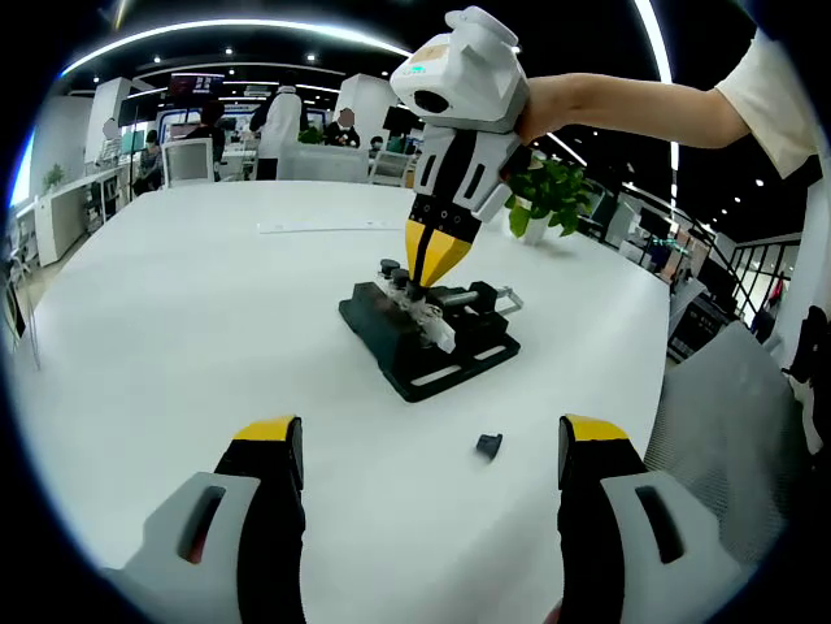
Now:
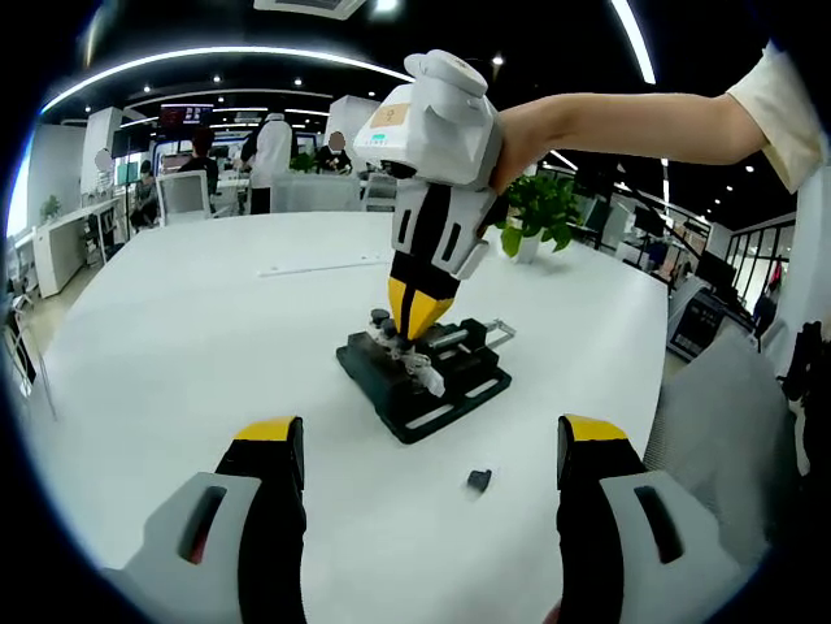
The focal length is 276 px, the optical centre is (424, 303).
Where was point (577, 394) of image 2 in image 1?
[581, 373]
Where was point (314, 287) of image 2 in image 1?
[319, 247]
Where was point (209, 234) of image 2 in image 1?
[214, 195]
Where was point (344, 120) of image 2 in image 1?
[355, 97]
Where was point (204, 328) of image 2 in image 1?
[202, 279]
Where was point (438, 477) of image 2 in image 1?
[444, 440]
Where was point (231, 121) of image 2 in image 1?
[241, 94]
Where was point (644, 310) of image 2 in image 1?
[647, 303]
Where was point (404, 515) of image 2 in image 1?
[407, 480]
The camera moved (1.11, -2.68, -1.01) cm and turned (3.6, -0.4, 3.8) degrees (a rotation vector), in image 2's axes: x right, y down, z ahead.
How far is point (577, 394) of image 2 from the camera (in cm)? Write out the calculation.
Same point in image 1: (581, 373)
Lens distortion: too large to triangulate
Estimated depth ≈ 28.8 cm
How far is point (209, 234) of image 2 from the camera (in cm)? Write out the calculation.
Same point in image 1: (214, 195)
Lens distortion: too large to triangulate
Estimated depth ≈ 62.9 cm
